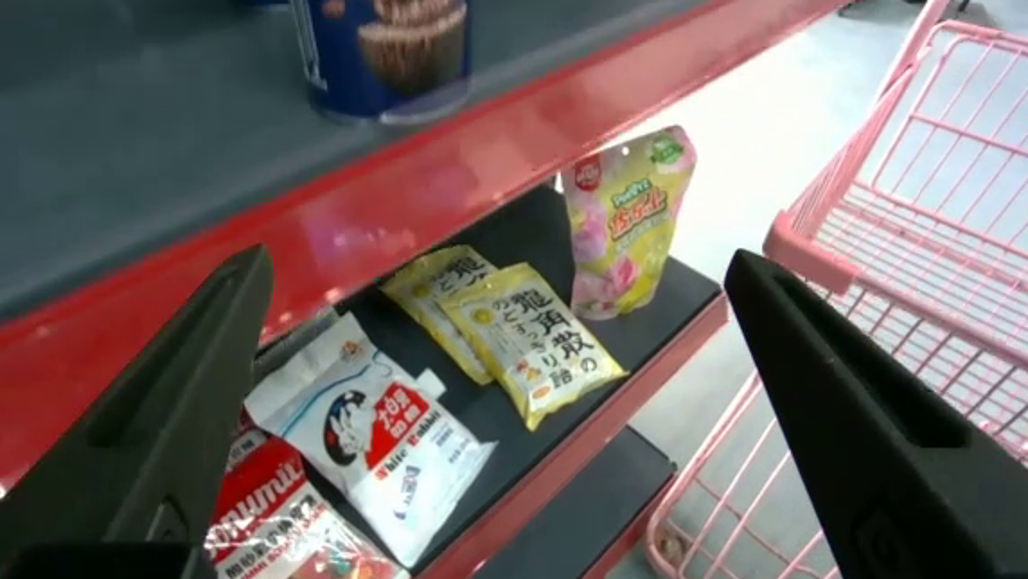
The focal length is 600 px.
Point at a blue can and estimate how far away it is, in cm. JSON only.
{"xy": [381, 13], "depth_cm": 19.5}
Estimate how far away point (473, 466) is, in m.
0.56
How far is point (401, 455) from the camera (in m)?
0.54
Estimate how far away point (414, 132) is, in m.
0.22
